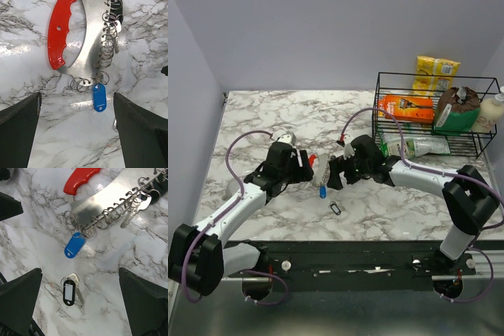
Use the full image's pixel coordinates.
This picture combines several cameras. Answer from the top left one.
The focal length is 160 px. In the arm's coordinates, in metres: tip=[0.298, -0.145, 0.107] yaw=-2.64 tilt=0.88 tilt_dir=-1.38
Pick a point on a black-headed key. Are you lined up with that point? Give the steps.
Black-headed key: at (116, 7)
Spot straight below the gripper: (59, 86)
Error right in the image ≈ 0.094 m
Error up in the image ≈ 0.125 m
Image right, in the arm's axes = (cos(yaw), sin(yaw)) = (cos(-2.64), sin(-2.64)) = (-0.877, -0.481)
Image up, in the arm's axes = (-sin(yaw), cos(yaw)) = (0.481, -0.877)
Move = error right * image right + error up * image up = 0.094 * (-0.877, -0.481) + 0.125 * (0.481, -0.877) = (-0.022, -0.155) m
New position = tip + move = (0.298, -0.145) + (-0.022, -0.155) = (0.276, -0.300) m
Distance to move = sqrt((-0.022)^2 + (-0.155)^2) = 0.157 m
Lined up (within 0.02 m)? 0.157 >= 0.02, so no
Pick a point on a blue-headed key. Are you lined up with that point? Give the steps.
Blue-headed key: at (99, 98)
Spot straight below the gripper: (59, 86)
Error right in the image ≈ 0.065 m
Error up in the image ≈ -0.022 m
Image right, in the arm's axes = (cos(yaw), sin(yaw)) = (cos(-2.64), sin(-2.64)) = (-0.877, -0.481)
Image up, in the arm's axes = (-sin(yaw), cos(yaw)) = (0.481, -0.877)
Move = error right * image right + error up * image up = 0.065 * (-0.877, -0.481) + (-0.022) * (0.481, -0.877) = (-0.068, -0.012) m
New position = tip + move = (0.298, -0.145) + (-0.068, -0.012) = (0.230, -0.157) m
Distance to move = sqrt((-0.068)^2 + (-0.012)^2) = 0.069 m
Lined up (within 0.02 m)? 0.069 >= 0.02, so no
